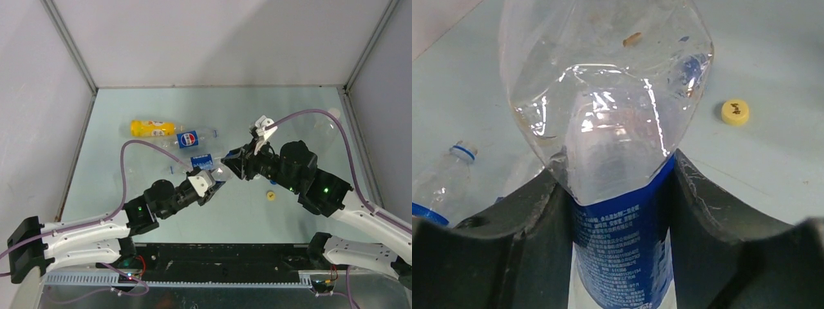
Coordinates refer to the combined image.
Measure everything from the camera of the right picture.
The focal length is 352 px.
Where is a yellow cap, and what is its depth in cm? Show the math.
Position in the image: (735, 111)
Edges: (720, 112), (749, 112)
Apparent size = 749 - 720 = 29 px
Actual size ≈ 3.1 cm
Depth = focal length * actual size / apparent size = 352 * 3.1 / 29 = 37.6 cm
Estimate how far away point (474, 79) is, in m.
0.540
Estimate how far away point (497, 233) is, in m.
0.068
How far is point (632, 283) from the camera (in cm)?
12.4
